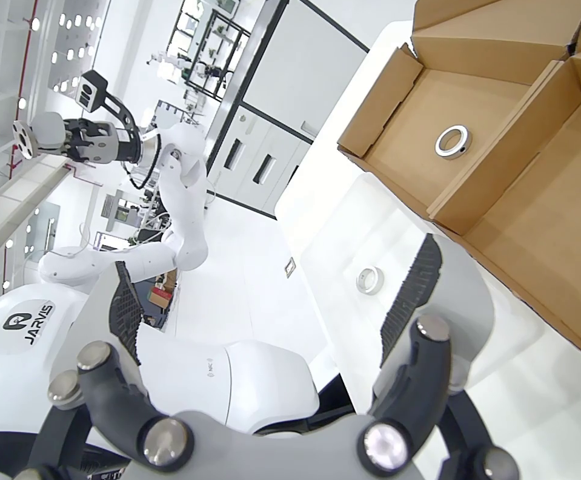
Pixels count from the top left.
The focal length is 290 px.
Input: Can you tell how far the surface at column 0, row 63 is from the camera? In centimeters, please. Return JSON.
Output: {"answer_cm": 398.8}
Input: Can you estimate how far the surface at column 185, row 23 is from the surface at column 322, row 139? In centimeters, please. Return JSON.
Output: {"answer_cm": 607.6}
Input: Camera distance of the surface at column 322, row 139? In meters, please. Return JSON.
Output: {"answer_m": 0.835}
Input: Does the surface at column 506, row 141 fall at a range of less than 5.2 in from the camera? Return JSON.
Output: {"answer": false}
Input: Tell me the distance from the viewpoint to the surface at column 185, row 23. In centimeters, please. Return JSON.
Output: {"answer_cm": 519.7}
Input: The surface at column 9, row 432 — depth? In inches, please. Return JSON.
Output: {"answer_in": 11.8}
